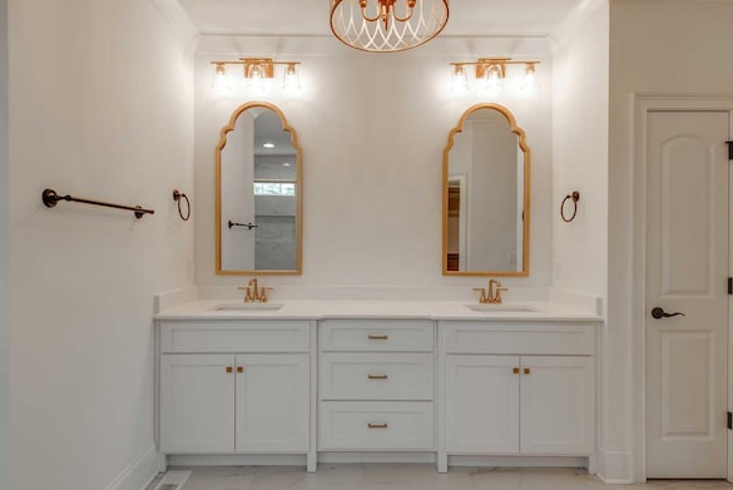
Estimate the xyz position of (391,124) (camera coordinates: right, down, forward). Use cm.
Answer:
(16, -79, 314)

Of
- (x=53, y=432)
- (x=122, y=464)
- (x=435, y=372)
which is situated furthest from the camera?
(x=435, y=372)

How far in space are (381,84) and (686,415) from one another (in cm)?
256

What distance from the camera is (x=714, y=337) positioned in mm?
2480

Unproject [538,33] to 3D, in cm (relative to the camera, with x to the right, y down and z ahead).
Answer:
(109, -134, 307)

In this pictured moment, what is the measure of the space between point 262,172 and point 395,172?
2.84ft

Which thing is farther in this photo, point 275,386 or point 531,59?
point 531,59

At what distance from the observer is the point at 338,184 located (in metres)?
3.14

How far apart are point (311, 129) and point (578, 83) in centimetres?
163

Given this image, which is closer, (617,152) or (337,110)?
(617,152)

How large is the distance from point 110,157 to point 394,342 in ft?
5.35

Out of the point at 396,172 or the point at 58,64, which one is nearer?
the point at 58,64

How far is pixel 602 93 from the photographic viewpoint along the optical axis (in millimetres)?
2539

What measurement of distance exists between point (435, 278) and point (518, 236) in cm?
60

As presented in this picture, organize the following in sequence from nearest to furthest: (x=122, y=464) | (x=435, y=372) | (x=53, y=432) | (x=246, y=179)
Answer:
(x=53, y=432)
(x=122, y=464)
(x=435, y=372)
(x=246, y=179)

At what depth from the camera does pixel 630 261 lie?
2.48m

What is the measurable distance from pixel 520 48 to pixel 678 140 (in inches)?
45.7

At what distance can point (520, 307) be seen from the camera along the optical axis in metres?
3.03

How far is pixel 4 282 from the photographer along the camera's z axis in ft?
4.67

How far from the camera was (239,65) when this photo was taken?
3.10 meters

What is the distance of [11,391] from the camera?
144 centimetres

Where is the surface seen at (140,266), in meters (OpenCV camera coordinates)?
(-1.11, 0.11, 2.33)

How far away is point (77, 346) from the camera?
1781 mm
